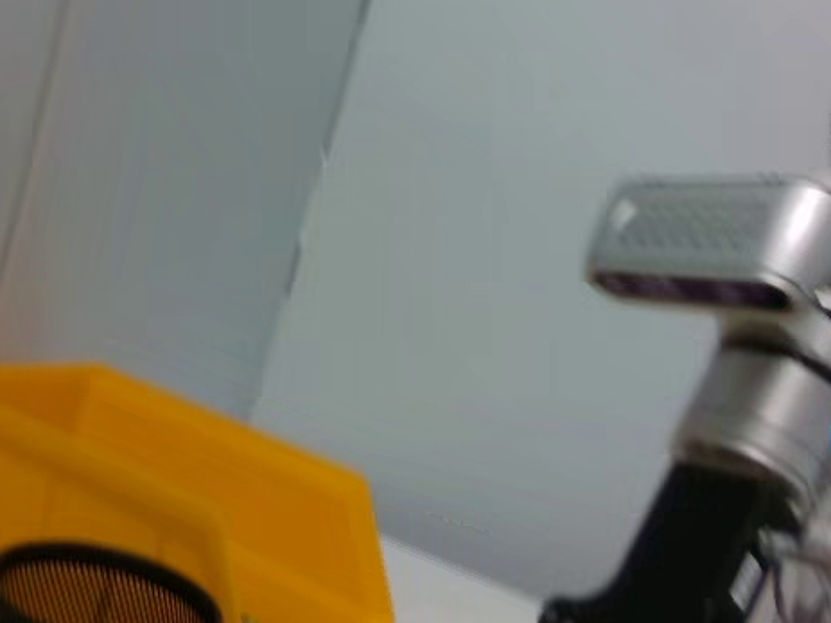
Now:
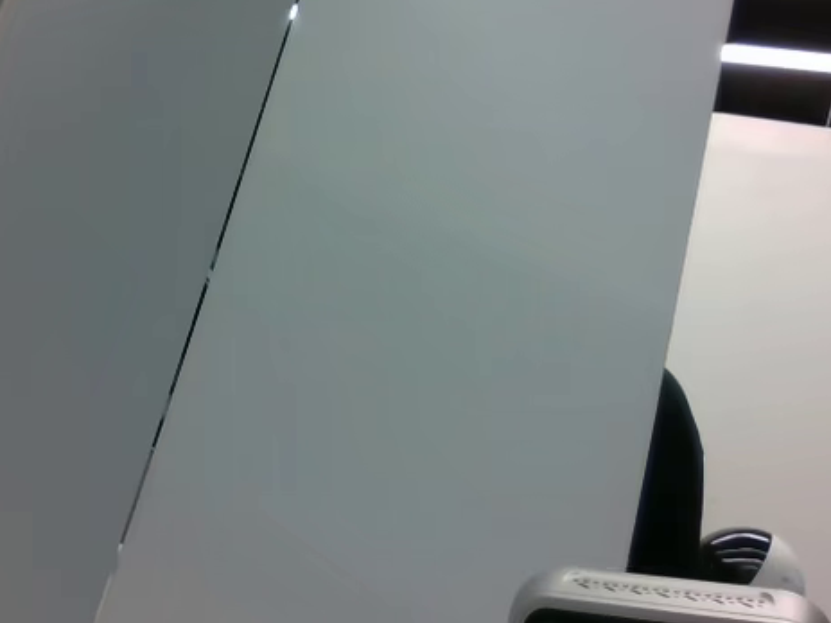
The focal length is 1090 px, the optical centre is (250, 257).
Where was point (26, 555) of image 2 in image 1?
[248, 140]
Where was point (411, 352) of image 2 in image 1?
out of view
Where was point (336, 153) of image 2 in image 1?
out of view
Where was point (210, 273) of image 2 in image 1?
out of view
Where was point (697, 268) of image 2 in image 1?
out of view
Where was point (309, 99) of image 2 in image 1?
out of view
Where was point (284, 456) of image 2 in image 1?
[489, 44]
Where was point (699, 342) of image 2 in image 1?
out of view
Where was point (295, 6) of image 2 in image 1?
out of view
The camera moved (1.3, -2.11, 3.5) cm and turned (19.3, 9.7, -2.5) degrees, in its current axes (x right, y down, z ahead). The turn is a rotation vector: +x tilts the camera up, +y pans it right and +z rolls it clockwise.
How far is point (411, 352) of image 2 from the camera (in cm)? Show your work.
Same point in image 1: out of view, so can't triangulate
Estimated depth ≈ 91.5 cm
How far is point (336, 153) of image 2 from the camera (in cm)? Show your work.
Same point in image 1: out of view, so can't triangulate
Estimated depth ≈ 97.5 cm
